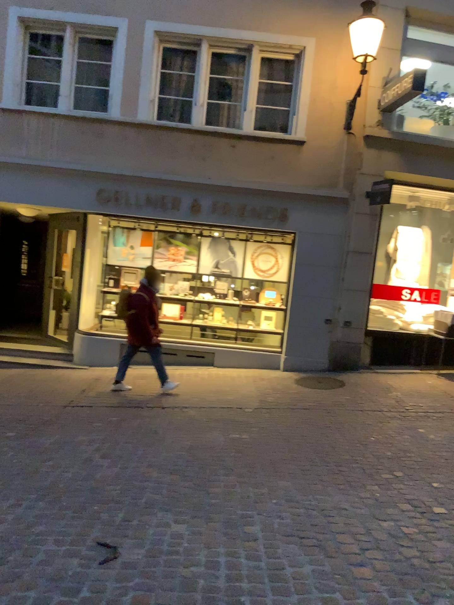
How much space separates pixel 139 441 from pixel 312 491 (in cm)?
171

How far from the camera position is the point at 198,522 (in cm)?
297

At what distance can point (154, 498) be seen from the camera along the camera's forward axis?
330 cm

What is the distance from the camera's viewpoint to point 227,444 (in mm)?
4547

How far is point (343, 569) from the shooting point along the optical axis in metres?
2.52

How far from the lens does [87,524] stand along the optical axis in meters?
2.91

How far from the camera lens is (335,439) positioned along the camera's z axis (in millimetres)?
4723

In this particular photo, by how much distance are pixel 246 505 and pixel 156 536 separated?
2.23ft

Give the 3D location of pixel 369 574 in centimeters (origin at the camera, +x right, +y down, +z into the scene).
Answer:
(70, 138, 248)

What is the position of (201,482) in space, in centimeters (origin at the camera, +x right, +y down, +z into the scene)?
(-18, 134, 363)

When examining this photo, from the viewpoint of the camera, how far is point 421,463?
4125 mm

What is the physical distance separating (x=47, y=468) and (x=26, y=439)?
86cm

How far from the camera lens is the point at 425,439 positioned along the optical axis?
4.78m

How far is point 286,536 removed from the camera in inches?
112

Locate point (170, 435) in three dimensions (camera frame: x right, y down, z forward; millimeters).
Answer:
(-532, 1325, 4793)
